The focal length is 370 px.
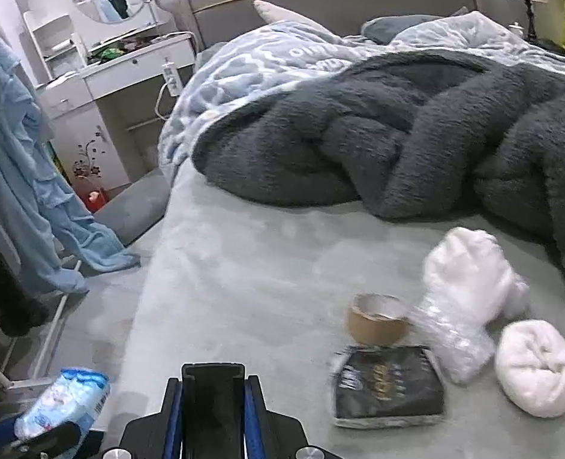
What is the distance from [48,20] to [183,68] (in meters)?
0.809

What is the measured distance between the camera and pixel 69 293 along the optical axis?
1079mm

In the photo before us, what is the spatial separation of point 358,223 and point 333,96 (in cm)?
14.1

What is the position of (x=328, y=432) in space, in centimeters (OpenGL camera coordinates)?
(3.4, -12.5, -20.6)

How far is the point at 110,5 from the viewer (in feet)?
4.790

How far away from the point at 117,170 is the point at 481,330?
171.4cm

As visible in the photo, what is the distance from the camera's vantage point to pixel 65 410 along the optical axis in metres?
0.195

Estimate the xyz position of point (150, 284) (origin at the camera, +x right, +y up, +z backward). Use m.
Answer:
(-0.152, -0.061, -0.402)

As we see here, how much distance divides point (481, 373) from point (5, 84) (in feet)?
3.700

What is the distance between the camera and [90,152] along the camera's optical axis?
154.1 cm

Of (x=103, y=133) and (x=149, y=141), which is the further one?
(x=149, y=141)

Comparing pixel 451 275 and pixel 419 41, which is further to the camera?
pixel 419 41

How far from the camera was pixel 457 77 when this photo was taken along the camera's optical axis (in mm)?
440

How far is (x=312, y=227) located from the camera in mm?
405

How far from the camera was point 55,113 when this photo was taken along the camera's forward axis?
1382mm

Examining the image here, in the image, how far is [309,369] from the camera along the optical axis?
0.250m

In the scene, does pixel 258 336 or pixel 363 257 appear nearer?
pixel 258 336
